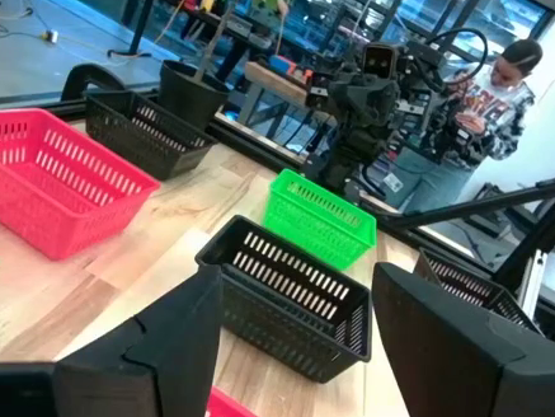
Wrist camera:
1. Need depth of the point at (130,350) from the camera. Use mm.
That's 61 mm.
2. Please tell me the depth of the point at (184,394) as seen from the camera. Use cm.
Looks like 7.1 cm.
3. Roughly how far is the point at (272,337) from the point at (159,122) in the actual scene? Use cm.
Somewhere around 39.0 cm.
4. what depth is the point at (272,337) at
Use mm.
Depth: 343 mm.
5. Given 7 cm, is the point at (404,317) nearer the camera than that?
no
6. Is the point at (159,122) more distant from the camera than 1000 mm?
no
